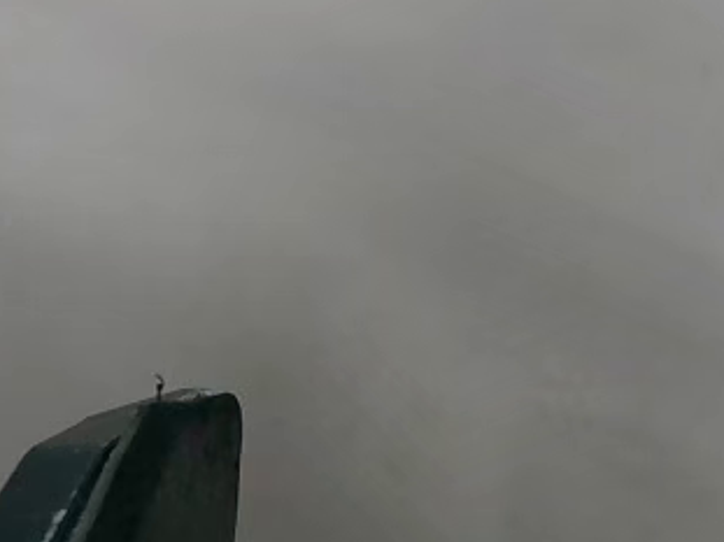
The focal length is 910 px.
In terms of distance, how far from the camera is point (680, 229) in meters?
0.157

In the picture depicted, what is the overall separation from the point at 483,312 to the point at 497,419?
0.021 metres

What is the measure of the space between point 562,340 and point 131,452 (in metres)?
0.089

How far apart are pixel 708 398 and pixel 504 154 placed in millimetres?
64

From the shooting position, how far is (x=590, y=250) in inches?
6.22

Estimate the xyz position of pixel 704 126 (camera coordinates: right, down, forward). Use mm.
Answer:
(65, -28, 169)

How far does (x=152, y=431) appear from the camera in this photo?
0.077 metres

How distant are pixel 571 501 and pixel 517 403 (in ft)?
0.062

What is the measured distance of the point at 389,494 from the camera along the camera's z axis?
13.8 centimetres

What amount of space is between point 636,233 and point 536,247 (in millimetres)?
18

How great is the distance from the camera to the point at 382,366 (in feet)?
0.501

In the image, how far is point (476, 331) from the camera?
152mm

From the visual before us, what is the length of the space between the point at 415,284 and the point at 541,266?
0.022m

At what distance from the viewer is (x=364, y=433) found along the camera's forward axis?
14.6 cm

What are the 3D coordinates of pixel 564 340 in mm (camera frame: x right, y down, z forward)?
(33, 11, 147)

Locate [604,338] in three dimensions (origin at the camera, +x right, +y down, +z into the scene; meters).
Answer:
(0.040, 0.011, 0.145)

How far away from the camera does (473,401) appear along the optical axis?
0.144 meters

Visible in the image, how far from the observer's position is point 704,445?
0.129 m
